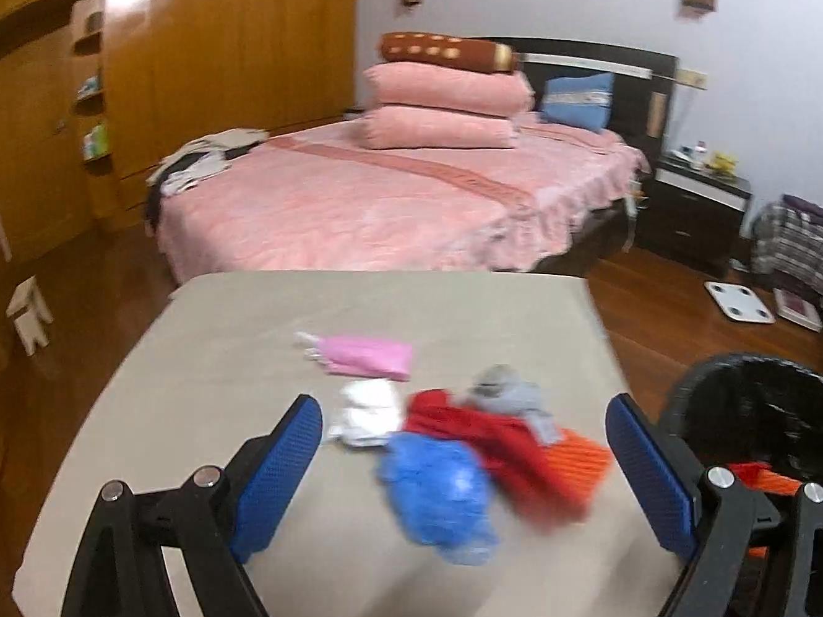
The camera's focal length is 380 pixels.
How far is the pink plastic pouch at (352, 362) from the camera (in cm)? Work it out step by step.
Physical size ≈ 3.7 cm
Edges: (351, 376), (356, 337)
Apparent size = √((356 − 351)² + (376 − 337)²) = 39 px
Depth = focal length × physical size / apparent size = 380 × 3.7 / 39 = 36.1 cm
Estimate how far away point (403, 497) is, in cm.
22.7
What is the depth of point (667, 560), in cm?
19.6
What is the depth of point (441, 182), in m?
1.022
